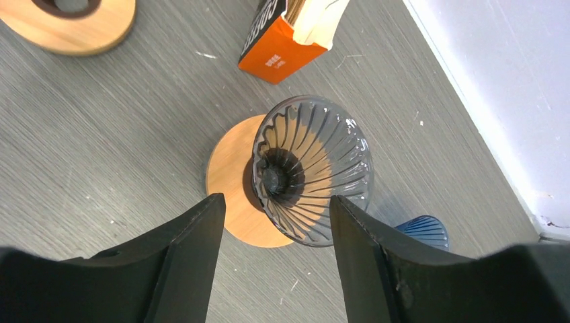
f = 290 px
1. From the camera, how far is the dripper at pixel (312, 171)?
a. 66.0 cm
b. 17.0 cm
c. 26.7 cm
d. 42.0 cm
c
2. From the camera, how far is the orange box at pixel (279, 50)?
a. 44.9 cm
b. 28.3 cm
b
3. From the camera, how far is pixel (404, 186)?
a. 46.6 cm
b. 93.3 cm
a
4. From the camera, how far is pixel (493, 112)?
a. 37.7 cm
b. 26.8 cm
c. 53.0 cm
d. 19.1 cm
c
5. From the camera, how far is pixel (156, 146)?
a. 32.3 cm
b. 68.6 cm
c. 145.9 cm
a
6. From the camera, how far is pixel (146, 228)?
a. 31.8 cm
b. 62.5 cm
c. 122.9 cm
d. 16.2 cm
a
